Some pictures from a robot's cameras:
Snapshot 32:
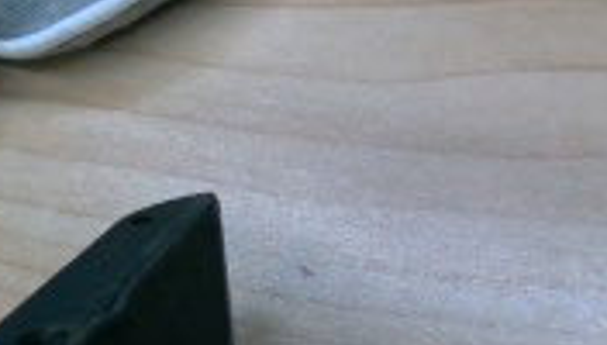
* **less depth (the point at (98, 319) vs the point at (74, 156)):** point at (98, 319)
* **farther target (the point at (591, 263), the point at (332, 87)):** point at (332, 87)
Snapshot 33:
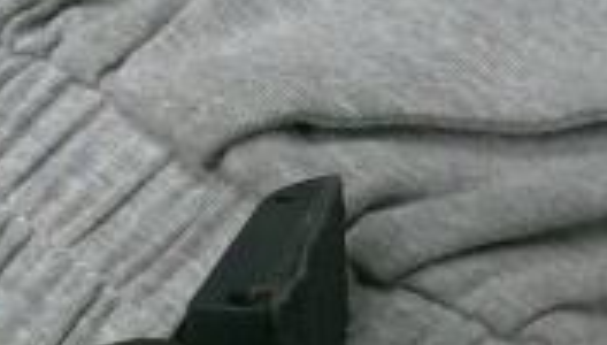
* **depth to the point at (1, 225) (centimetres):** 14
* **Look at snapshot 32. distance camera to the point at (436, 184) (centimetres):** 11
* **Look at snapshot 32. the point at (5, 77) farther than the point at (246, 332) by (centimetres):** 3
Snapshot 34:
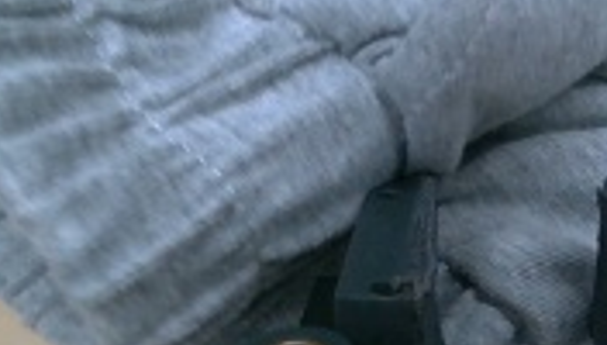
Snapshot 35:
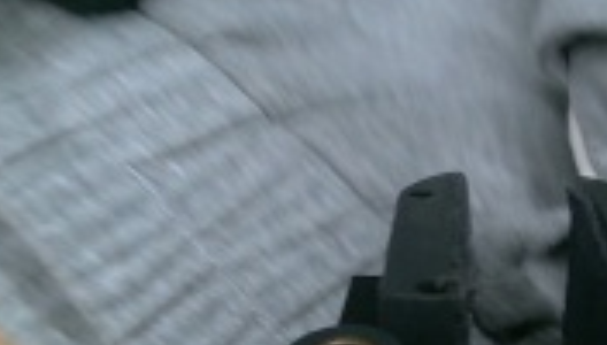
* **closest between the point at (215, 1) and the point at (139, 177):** point at (139, 177)
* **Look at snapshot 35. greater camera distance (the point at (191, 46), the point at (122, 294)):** point at (191, 46)
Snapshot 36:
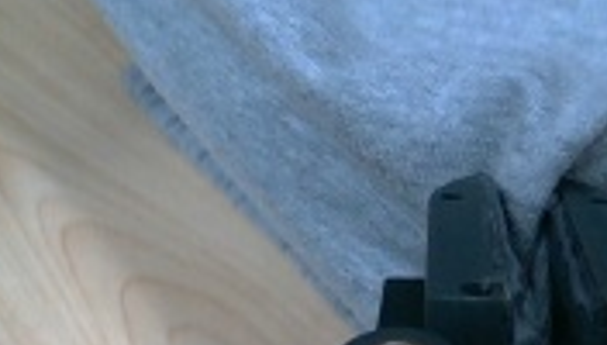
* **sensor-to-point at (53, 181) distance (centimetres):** 24
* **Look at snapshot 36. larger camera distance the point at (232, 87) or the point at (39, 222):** point at (39, 222)
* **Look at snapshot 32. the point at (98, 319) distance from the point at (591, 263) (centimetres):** 7
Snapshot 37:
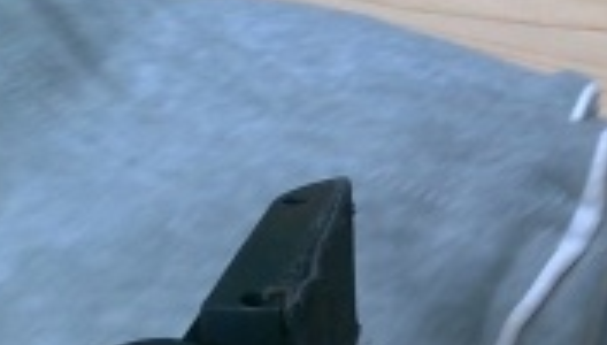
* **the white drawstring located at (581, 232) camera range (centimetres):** 17
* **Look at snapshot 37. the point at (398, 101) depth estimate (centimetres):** 21
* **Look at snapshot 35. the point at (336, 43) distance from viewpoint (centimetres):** 16
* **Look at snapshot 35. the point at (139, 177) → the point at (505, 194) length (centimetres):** 6
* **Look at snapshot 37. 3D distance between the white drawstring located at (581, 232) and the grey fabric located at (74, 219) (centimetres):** 13
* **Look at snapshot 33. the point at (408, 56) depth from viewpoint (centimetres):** 14
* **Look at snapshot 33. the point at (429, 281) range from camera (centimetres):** 11
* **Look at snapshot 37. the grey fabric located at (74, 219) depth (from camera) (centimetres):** 22
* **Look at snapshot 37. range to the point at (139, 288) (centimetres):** 20
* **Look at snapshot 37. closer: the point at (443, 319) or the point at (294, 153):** point at (443, 319)
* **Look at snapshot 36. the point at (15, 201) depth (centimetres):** 24
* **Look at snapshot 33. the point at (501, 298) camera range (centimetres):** 11
